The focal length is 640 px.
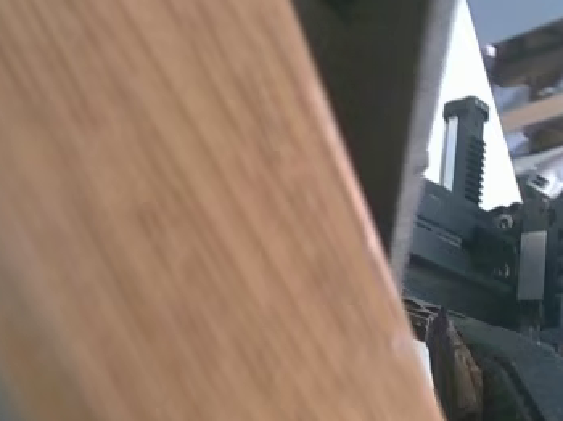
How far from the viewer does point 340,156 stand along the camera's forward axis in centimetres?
5.6

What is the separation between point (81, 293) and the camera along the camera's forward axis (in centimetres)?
5.1

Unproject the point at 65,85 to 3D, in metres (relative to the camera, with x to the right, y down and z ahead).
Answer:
(-0.017, -0.010, 0.051)

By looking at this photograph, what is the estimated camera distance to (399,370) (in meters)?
0.06

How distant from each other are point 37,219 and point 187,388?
19 millimetres

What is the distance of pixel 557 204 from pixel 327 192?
0.14 m

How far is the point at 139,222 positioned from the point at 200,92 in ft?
0.04

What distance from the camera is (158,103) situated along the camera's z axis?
5.4cm

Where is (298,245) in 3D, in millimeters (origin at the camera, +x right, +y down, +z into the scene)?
(1, 3, 55)

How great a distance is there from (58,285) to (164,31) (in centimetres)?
2.3

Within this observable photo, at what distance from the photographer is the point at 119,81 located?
2.10 inches

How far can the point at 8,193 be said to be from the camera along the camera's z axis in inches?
1.99

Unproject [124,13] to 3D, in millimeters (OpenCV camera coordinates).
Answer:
(-13, -16, 54)

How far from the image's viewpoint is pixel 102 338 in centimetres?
5.1

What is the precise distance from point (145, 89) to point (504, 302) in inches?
5.81

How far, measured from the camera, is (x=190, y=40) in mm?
54

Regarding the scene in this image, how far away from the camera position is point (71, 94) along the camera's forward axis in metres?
0.05
